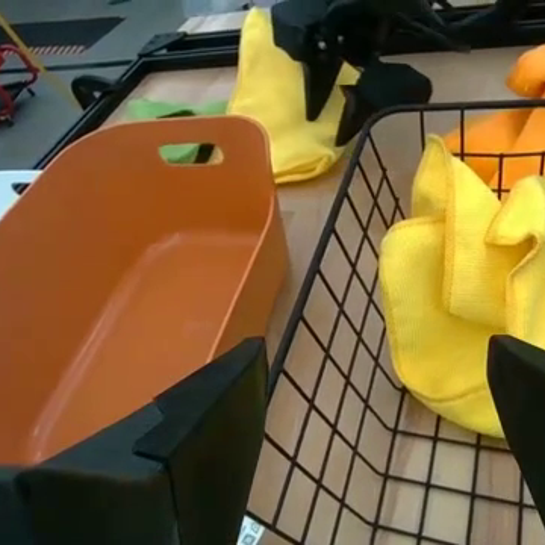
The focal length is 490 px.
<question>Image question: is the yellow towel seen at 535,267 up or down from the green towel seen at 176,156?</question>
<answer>down</answer>
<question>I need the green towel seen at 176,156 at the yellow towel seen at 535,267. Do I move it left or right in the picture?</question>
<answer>right</answer>
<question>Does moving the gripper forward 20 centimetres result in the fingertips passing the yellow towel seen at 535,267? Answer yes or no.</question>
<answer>yes</answer>
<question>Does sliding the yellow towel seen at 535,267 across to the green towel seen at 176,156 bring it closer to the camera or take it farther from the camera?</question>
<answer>farther</answer>
